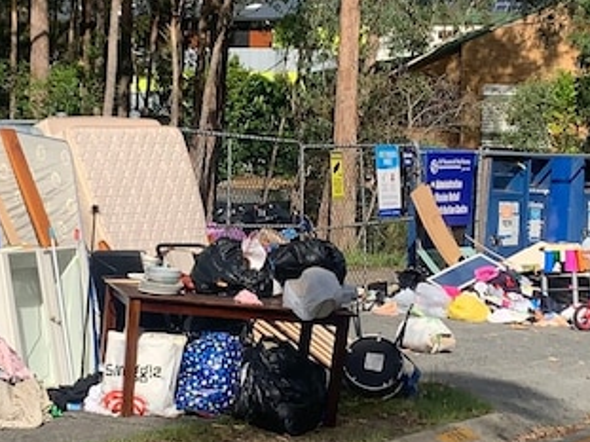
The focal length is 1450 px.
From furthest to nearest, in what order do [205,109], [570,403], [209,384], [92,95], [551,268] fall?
[205,109] → [92,95] → [551,268] → [570,403] → [209,384]

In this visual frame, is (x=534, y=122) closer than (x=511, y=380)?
No

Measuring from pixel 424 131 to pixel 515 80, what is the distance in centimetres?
665

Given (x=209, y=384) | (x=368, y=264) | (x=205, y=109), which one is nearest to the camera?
(x=209, y=384)

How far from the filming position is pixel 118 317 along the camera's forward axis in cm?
1096

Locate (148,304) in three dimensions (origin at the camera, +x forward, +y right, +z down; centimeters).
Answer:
(976, -98, 56)

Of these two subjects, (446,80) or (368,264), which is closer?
(368,264)

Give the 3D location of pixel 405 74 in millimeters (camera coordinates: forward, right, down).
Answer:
(42800, 3246, -4305)

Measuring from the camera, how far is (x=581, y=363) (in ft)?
45.5

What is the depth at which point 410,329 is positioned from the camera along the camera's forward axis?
13976 mm

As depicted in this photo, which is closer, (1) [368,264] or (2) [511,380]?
(2) [511,380]

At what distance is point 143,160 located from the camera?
1351 centimetres

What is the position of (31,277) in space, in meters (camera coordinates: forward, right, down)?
(10.46, -1.89, 0.41)

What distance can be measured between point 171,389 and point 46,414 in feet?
2.81

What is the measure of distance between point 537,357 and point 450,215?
611 cm

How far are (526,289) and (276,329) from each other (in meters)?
6.58

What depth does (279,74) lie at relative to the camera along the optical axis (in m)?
62.9

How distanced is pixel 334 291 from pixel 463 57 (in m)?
39.4

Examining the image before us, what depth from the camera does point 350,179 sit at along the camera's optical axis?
24.8 m

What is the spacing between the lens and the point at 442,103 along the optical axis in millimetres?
43119

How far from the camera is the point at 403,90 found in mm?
41173

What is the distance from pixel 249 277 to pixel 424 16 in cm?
3385

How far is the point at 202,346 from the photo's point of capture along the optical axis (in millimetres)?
10052
